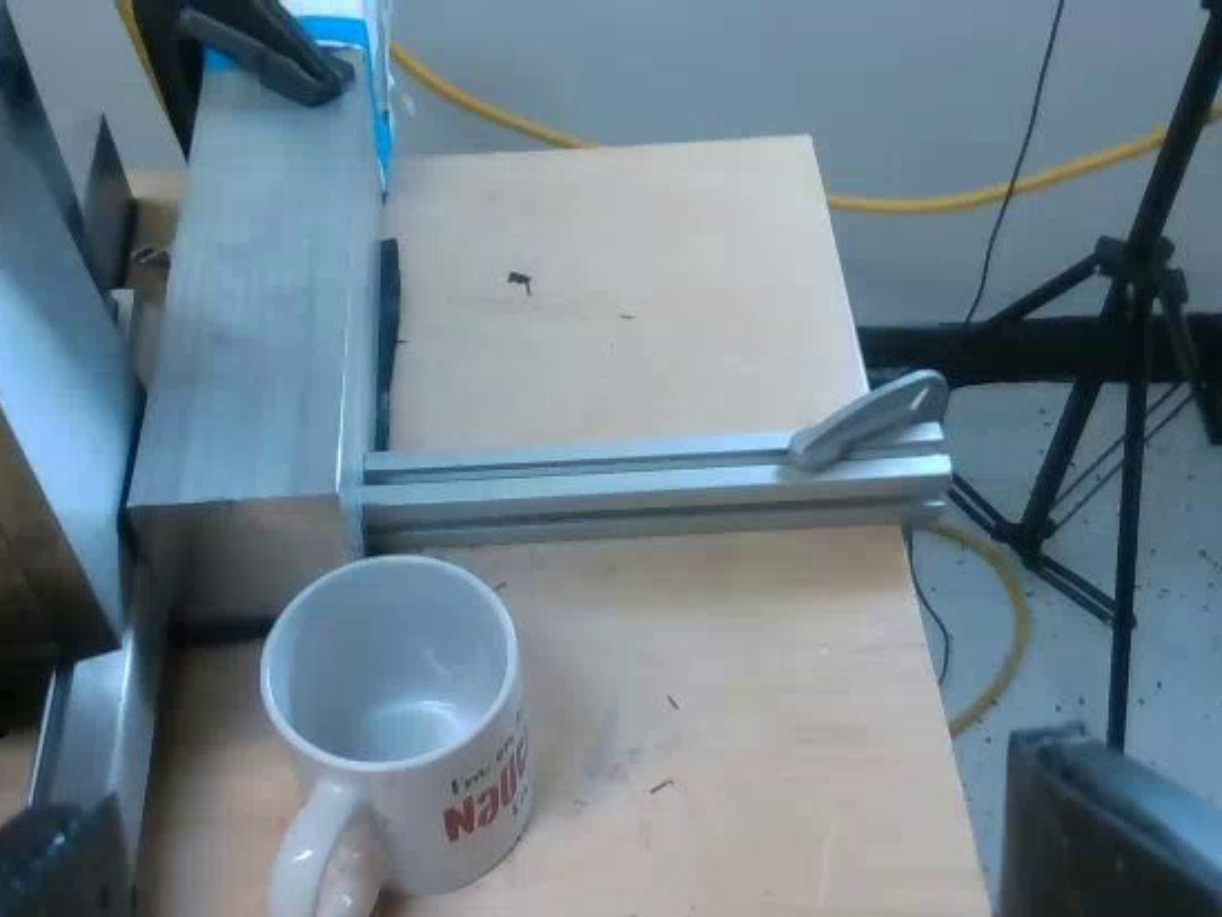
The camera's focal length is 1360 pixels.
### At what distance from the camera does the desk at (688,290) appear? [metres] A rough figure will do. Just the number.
0.66

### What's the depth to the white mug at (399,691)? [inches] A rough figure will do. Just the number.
19

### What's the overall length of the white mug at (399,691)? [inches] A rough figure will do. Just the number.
5

